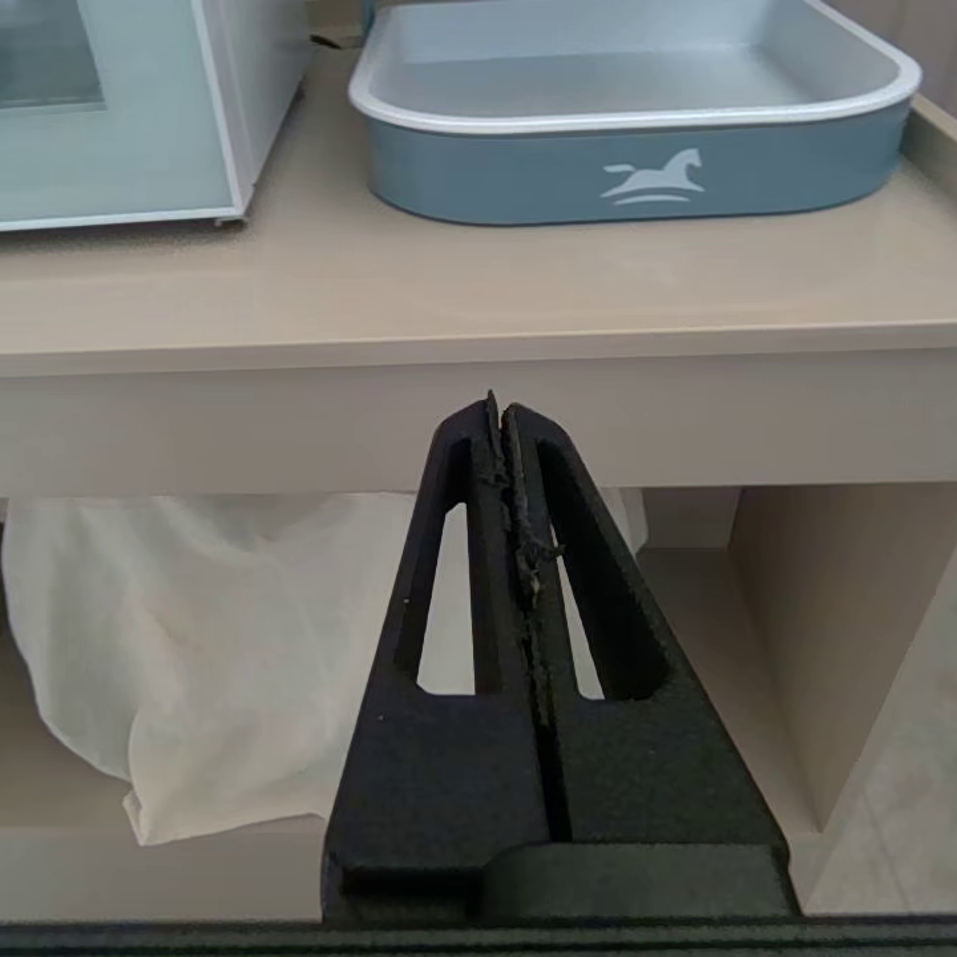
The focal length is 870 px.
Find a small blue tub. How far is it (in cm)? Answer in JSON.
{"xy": [710, 75], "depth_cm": 67.9}
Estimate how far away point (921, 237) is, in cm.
46.4
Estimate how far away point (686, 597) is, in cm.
91.1
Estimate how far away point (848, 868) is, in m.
1.076
